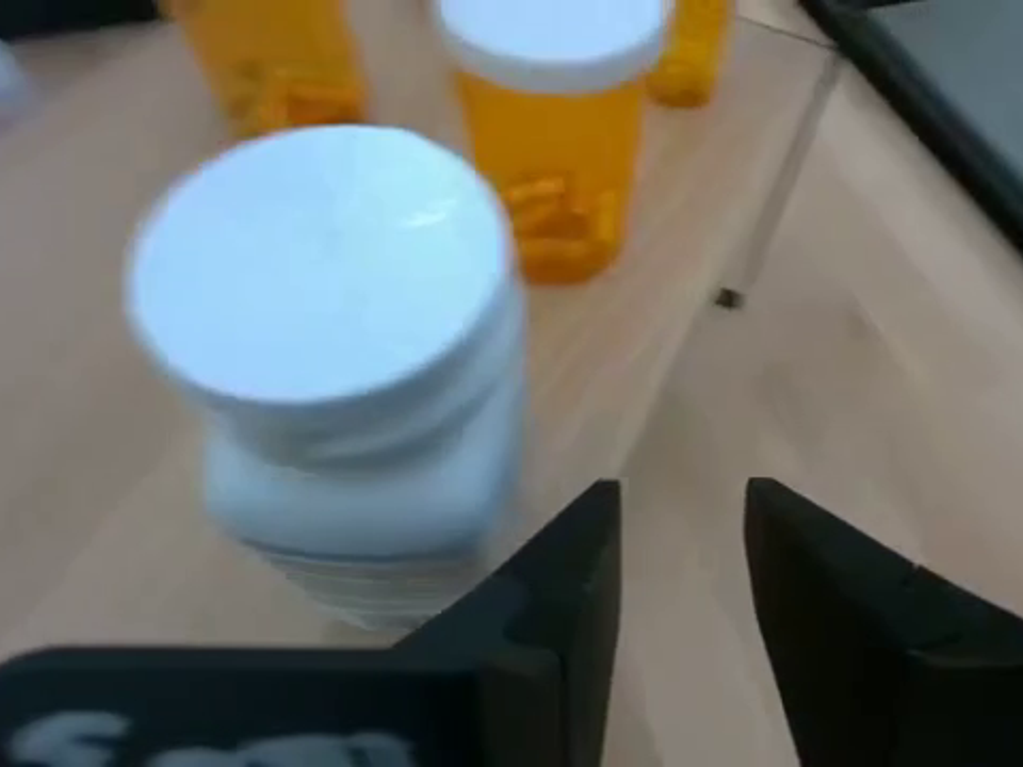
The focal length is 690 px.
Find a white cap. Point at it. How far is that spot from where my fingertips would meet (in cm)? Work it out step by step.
Where the fingertips would meet: pixel (680, 504), depth ≈ 10.9 cm
White cap: pixel (548, 45), depth ≈ 12.1 cm
Ahead = object depth - fingertip depth = 12.1 - 10.9 = 1.2 cm
Right of the fingertips ≈ -2.2 cm
Down from the fingertips ≈ -7.9 cm
Straight-line distance = sqrt(ahead^2 + right^2 + down^2) = sqrt(1.2^2 + (-2.2)^2 + (-7.9)^2) = 8.3 cm
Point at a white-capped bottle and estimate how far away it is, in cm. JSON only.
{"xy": [329, 312], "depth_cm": 6.7}
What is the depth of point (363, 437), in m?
0.070
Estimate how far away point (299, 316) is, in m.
0.067
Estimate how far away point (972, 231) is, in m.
0.406
